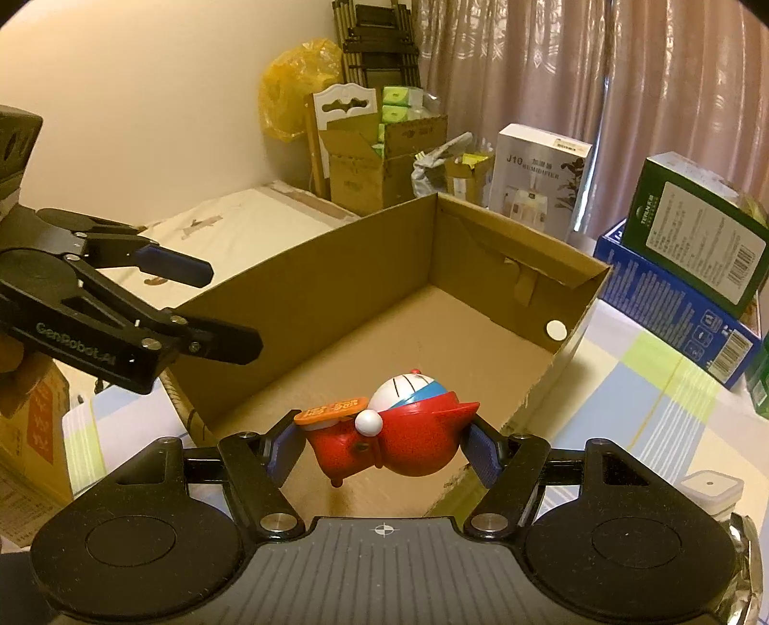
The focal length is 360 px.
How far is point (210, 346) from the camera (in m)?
0.144
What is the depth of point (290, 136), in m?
1.302
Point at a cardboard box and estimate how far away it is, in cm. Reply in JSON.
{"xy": [674, 224], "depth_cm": 31.4}
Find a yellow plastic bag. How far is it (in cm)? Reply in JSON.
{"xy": [311, 66], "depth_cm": 113.7}
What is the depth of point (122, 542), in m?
0.041
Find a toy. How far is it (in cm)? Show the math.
Position in the image: (409, 426)
Edge pixels: (318, 461), (472, 402)
Size in pixels = √((472 - 318)² + (461 - 402)²) = 165 px
Actual size ≈ 5.9 cm
Distance from the camera = focal length · actual size / size in pixels = 360 · 5.9 / 165 = 12.9 cm
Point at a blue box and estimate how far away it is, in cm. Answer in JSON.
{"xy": [661, 302], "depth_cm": 36.8}
